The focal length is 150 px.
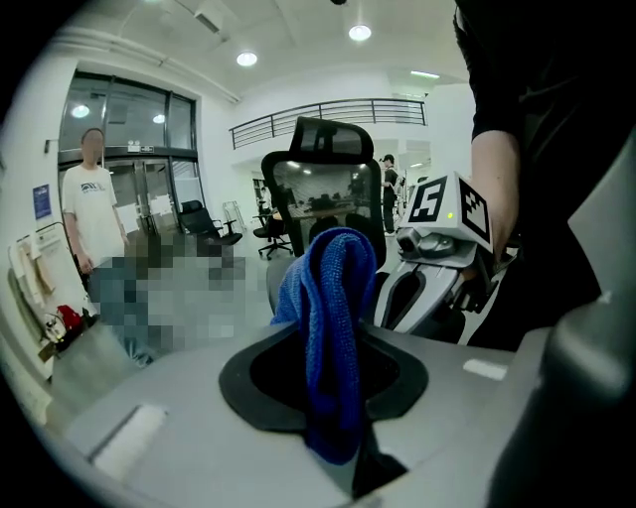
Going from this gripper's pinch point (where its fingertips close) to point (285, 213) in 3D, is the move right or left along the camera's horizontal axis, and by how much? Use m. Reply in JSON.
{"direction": "left", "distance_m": 0.122}

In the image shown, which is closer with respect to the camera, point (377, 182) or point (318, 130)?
point (318, 130)

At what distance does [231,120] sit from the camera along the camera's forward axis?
360.3 centimetres

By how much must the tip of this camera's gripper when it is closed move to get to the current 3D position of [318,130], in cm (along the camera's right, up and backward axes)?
(-1.4, 47.7, -34.2)

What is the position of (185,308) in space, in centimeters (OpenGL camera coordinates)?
(-148.6, -65.5, -125.3)

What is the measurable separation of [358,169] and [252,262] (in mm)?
2155

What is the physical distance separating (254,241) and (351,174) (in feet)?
10.589

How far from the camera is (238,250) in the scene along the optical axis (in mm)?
2882

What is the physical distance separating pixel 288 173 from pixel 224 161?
497.8 cm

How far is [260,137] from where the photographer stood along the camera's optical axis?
3804mm

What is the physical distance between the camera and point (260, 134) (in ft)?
12.299

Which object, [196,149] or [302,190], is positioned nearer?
[302,190]

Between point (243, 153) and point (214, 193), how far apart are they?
164.0 cm

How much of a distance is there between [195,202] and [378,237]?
7.922 feet

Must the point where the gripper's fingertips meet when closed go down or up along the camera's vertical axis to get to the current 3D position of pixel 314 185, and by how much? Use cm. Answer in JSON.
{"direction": "up", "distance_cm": 28.6}

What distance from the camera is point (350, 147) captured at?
51.6cm

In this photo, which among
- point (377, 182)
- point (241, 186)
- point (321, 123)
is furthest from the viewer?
point (241, 186)

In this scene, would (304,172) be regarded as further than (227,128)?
No

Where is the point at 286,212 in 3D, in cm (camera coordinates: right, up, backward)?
(-11.1, 12.0, -47.9)

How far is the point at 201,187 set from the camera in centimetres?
338.5

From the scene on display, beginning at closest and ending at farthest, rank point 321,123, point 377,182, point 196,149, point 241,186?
point 321,123 < point 377,182 < point 196,149 < point 241,186

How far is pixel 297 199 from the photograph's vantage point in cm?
49.5

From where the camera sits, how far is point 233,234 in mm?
2026

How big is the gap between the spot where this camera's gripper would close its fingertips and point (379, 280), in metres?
0.615

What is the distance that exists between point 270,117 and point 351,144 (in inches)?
192.47

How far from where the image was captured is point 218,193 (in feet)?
12.222

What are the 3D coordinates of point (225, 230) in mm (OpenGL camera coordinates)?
(-2841, 546, -4017)
